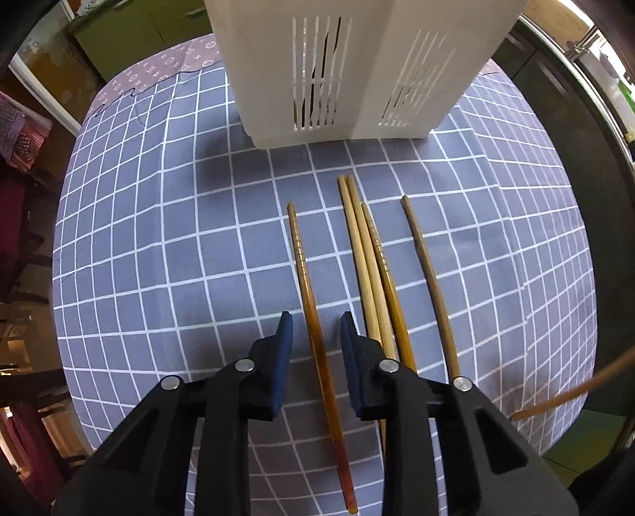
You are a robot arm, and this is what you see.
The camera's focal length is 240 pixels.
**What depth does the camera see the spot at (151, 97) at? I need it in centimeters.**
Roughly 16.0 centimeters from the viewpoint.

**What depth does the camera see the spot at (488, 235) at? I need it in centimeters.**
Roughly 14.9 centimeters from the viewpoint.

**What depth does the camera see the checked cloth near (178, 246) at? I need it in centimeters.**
Roughly 13.8 centimeters from the viewpoint.

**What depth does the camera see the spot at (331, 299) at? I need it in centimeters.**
Roughly 13.7 centimeters from the viewpoint.

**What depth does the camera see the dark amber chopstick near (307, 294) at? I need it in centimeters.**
Roughly 13.6 centimeters from the viewpoint.

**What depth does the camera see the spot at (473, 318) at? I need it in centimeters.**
Roughly 13.8 centimeters from the viewpoint.

